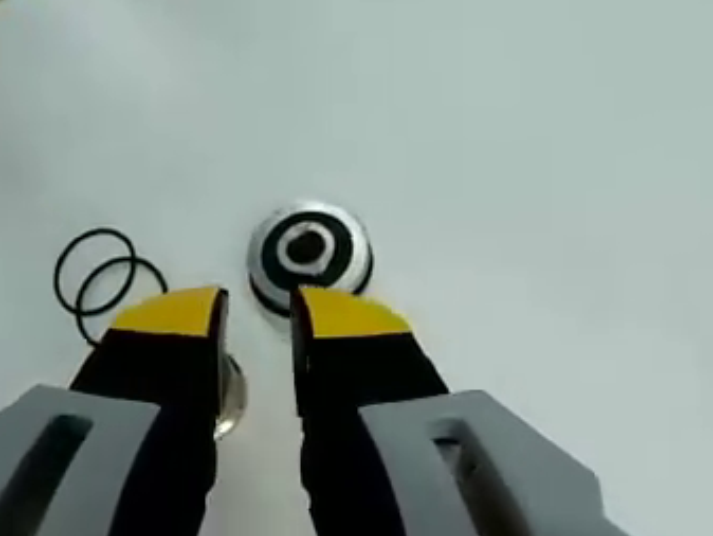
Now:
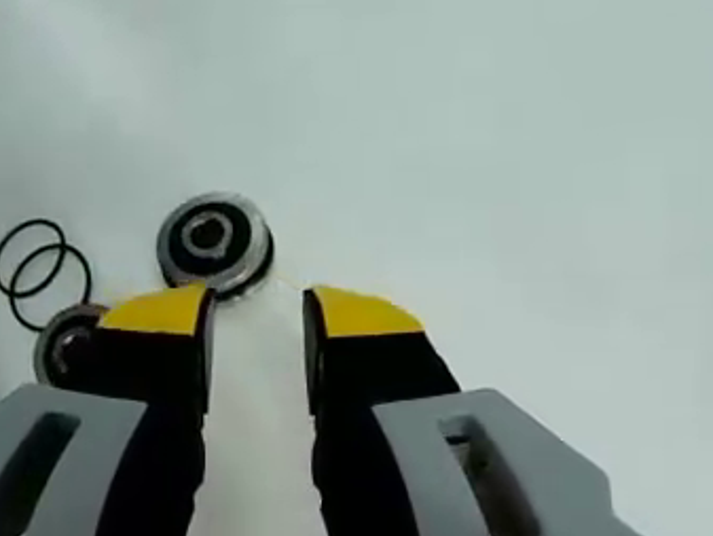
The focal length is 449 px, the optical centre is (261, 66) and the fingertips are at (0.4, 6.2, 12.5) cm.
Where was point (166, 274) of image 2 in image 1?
[255, 288]
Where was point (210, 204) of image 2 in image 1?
[304, 214]
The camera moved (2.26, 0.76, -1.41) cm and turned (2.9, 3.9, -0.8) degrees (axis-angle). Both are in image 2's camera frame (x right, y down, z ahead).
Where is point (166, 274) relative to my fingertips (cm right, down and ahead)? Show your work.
In image 1: (255, 288)
Lens distortion: too large to triangulate
Depth by eye ~ 14.7 cm
Right of the camera ~ -3.4 cm
Down from the camera ~ 7.5 cm
From the fingertips = (right, down, depth) - fingertips = (-3.4, 7.5, 14.7) - (0.4, 6.2, 12.5) = (-3.8, 1.3, 2.2) cm
Would the fingertips close on that exact spot? no
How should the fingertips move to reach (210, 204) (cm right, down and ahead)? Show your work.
In image 1: (304, 214)
Lens distortion: small
With the camera's turn undone = (304, 214) rotated by (-2.9, -3.9, 0.8) degrees = (272, 239)
Parallax in x = 272 - 210 = 62 px
Pixels from centre = 272 - 261 = 11 px
Depth = (focal length * move right - pixels from centre * move ahead) / parallax = (449 * 2.26 - 11 * (-1.41)) / 62 = (1014.74 - (-15.51)) / 62 = 1030.25 / 62 = 16.6 cm
Right of the camera ~ -1.9 cm
Down from the camera ~ 5.3 cm
From the fingertips = (right, down, depth) - fingertips = (-1.9, 5.3, 16.6) - (0.4, 6.2, 12.5) = (-2.3, -0.9, 4.1) cm
Would the fingertips close on that exact spot? no
